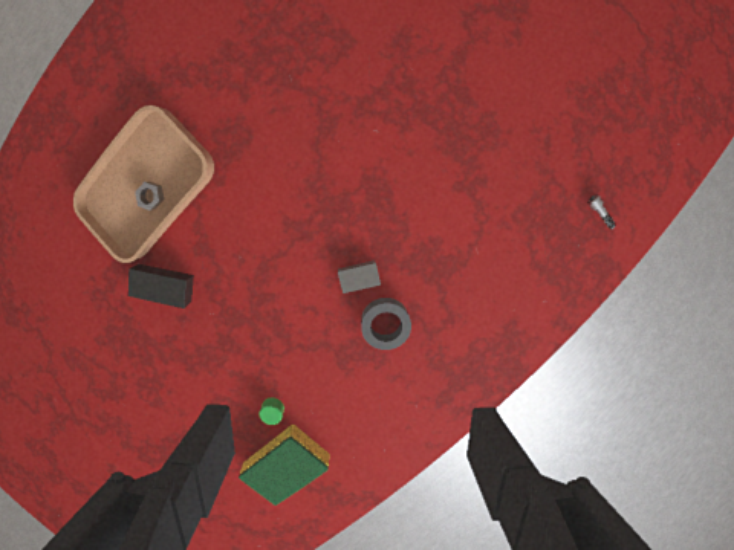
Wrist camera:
Along the viewing direction, how far away is the spot at pixel (x=136, y=152)? Round it. Answer: 40 cm
Along the viewing direction, how far away is the block near (x=358, y=277)? Round it. Answer: 43 cm
Along the viewing direction, how far away is the sponge near (x=285, y=465)? Round it. Answer: 46 cm
